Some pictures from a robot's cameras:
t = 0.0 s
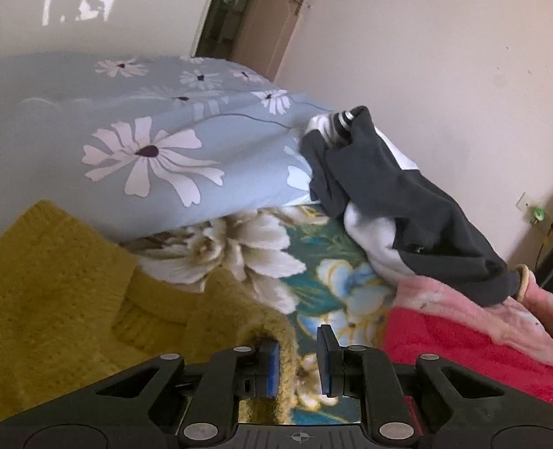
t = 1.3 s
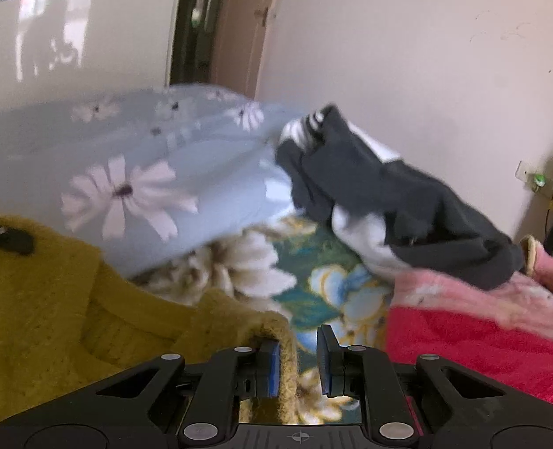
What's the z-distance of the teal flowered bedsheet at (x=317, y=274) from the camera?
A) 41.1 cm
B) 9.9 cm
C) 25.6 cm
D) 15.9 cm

A

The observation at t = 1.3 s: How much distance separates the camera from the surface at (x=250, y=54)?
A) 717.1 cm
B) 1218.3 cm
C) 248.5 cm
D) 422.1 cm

C

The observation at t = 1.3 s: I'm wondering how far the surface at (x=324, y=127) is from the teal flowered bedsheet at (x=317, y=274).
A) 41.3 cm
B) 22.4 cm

B

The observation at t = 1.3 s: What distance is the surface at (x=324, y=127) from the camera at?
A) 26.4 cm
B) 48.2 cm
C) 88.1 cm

B

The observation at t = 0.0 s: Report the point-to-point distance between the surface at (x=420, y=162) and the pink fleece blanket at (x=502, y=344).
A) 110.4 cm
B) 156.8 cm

B

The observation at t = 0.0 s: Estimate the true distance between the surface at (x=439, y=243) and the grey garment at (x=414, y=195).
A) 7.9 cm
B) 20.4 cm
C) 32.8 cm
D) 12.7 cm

A

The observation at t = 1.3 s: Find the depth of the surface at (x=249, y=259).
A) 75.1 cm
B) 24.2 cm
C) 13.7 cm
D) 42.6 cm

D

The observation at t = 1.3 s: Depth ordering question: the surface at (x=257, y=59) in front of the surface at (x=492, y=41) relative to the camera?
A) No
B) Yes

A

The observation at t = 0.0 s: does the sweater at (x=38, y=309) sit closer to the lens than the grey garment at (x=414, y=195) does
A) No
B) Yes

B

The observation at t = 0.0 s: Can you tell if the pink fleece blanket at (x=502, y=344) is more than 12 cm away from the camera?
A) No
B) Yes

B

